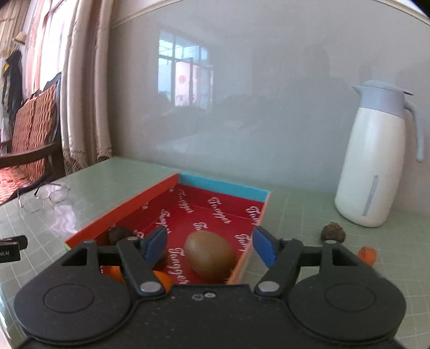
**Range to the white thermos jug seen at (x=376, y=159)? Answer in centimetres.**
Roughly 25.3 cm

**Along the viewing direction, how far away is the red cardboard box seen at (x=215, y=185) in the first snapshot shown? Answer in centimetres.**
Roughly 34.0 cm

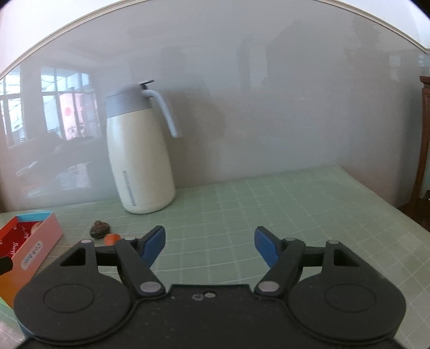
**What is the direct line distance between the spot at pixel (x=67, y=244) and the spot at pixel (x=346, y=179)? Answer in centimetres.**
Roughly 66.4 cm

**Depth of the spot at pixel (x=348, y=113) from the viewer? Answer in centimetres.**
Roughly 47.8 cm

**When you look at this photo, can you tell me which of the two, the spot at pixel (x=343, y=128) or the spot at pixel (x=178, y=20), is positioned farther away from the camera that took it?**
The spot at pixel (x=343, y=128)

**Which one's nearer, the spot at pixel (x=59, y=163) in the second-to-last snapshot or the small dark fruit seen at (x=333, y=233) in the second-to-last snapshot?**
The small dark fruit seen at (x=333, y=233) in the second-to-last snapshot

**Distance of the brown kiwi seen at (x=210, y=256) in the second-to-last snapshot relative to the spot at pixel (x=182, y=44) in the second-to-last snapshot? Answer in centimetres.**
Roughly 55.1 cm

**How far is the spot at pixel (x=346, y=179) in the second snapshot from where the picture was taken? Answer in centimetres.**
Roughly 43.2 cm

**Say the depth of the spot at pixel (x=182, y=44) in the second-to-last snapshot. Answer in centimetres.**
Roughly 46.8 cm

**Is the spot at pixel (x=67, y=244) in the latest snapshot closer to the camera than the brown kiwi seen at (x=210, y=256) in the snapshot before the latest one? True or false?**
False

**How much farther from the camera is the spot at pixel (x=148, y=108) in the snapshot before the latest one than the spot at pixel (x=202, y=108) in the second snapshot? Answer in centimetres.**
12.5 cm

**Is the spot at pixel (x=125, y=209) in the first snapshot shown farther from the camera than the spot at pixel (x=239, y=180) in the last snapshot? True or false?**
False

